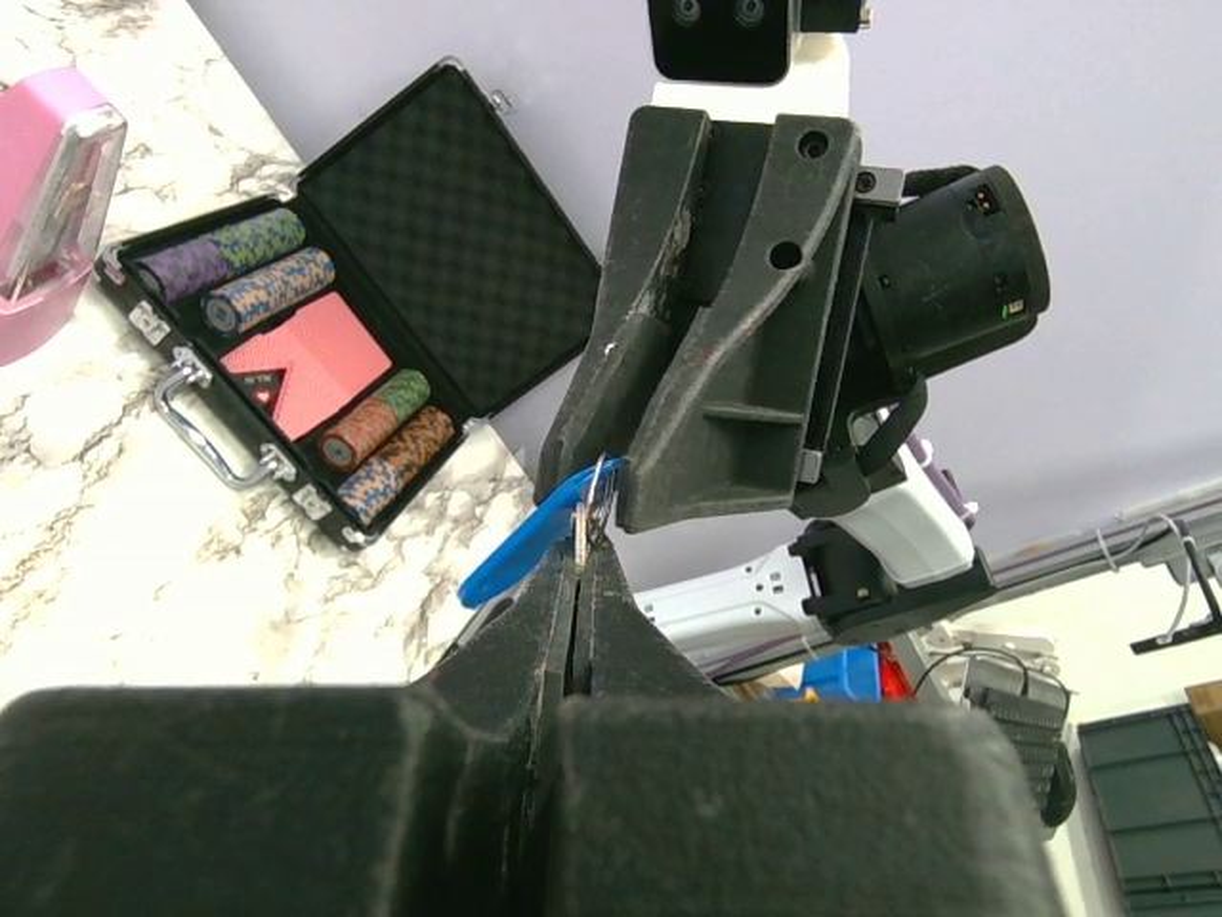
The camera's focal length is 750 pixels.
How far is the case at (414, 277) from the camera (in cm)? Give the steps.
True span: about 40.5 cm
Edge pixels: (180, 434), (547, 189)
Apparent span = sqrt((547 - 180)^2 + (434 - 189)^2) = 441 px
Depth = focal length * true span / apparent span = 750 * 40.5 / 441 = 68.9 cm
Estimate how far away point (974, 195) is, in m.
0.254
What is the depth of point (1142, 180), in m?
0.627
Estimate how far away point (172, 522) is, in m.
0.544
